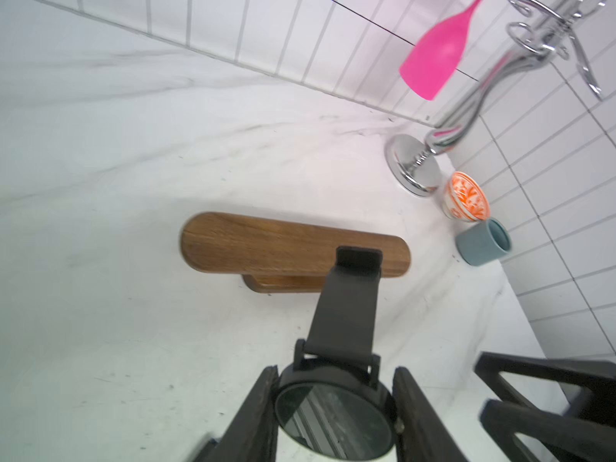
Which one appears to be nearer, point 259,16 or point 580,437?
point 580,437

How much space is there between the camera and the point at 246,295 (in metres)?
0.298

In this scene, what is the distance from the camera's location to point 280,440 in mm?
253

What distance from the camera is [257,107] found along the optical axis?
434mm

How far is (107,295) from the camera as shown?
0.815 feet

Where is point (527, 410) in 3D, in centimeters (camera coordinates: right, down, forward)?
(11.0, 8.4, 11.9)

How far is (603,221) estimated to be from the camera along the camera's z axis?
1.514 feet

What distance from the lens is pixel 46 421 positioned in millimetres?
204

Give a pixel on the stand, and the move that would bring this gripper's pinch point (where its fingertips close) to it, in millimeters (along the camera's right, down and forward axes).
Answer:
(293, 245), offset (-22, -37, 157)

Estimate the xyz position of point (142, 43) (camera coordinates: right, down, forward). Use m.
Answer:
(-0.227, -0.244, 0.386)

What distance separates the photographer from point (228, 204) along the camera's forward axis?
33.5 centimetres

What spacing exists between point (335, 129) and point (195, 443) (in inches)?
18.72

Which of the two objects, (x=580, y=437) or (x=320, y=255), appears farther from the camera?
(x=320, y=255)

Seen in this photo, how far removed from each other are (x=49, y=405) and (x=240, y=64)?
1.592 ft

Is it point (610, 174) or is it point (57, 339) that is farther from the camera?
point (610, 174)

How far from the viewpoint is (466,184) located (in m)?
0.555

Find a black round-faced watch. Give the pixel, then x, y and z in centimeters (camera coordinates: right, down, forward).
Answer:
(333, 420), at (0.8, 5.5, 8.0)

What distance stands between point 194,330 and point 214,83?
339 millimetres

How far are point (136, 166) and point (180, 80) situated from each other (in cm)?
15.4
